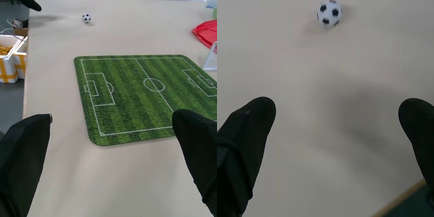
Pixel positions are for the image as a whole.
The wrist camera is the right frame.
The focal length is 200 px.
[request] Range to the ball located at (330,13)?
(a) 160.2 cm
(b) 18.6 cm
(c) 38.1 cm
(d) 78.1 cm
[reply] (b) 18.6 cm
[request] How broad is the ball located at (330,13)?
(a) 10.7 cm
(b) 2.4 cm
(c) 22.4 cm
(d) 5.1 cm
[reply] (b) 2.4 cm
